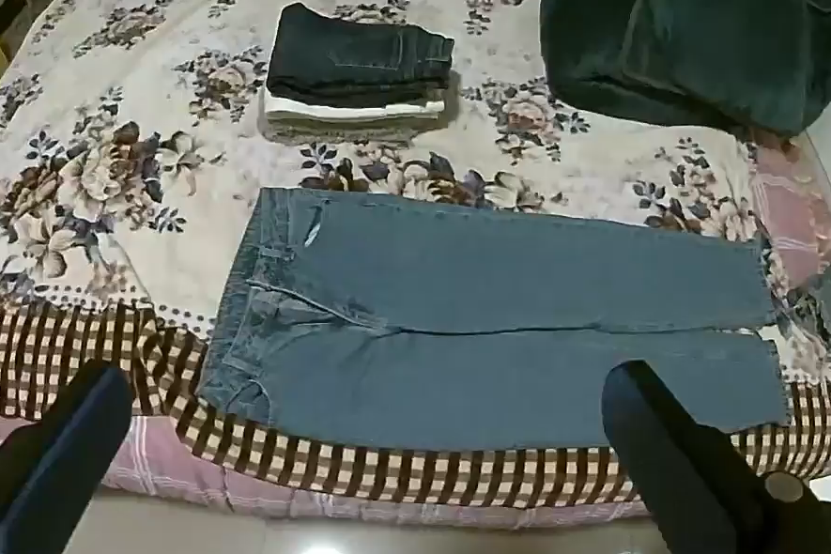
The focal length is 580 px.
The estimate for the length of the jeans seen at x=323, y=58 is 11.9 inches.
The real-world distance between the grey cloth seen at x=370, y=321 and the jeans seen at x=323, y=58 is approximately 16.9 inches.
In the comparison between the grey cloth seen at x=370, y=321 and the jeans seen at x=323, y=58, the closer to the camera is the grey cloth.
